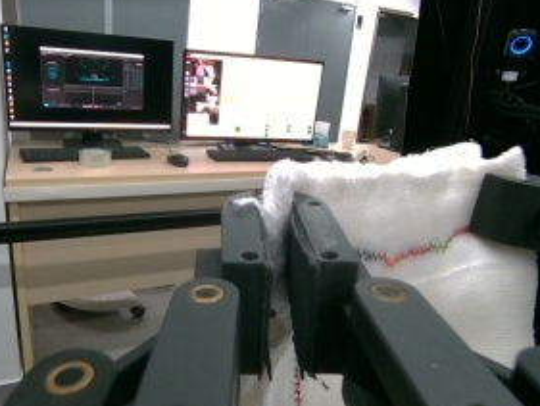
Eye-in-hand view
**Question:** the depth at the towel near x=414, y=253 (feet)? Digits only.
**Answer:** 0.5

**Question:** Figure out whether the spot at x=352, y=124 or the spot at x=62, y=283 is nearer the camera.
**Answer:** spot at x=62, y=283

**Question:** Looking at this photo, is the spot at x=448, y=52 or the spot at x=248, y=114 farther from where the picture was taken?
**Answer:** spot at x=248, y=114

